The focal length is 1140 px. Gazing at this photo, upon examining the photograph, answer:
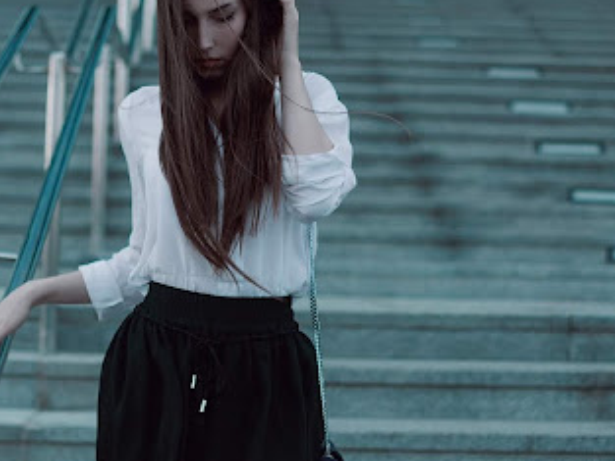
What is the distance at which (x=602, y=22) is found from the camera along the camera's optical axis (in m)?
8.35

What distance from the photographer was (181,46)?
159cm

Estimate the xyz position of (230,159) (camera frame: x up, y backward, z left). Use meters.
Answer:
(0.10, -1.62, 0.11)

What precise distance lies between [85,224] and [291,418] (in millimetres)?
3367

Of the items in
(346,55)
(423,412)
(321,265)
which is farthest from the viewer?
(346,55)

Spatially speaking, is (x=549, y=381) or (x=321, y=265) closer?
(x=549, y=381)

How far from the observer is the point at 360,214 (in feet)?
16.8

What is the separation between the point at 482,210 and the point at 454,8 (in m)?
3.95

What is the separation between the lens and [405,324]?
3.74 meters

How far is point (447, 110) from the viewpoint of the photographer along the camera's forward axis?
6.25 metres

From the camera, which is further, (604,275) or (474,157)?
(474,157)

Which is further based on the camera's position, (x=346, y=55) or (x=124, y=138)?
(x=346, y=55)

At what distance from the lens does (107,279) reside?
174 cm

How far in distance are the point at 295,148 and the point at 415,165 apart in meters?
4.04

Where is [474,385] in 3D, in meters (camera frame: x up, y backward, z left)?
(-0.46, -3.50, -0.50)

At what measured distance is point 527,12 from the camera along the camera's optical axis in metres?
8.67

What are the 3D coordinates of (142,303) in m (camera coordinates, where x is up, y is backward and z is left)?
(-0.11, -1.74, 0.25)

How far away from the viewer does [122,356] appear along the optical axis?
1.70 meters

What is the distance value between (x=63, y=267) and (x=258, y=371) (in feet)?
9.59

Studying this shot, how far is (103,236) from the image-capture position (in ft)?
14.8

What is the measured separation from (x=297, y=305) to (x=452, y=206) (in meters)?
1.50

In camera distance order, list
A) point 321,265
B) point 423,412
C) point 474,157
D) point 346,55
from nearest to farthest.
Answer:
point 423,412 → point 321,265 → point 474,157 → point 346,55

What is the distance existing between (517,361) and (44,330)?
4.92 feet
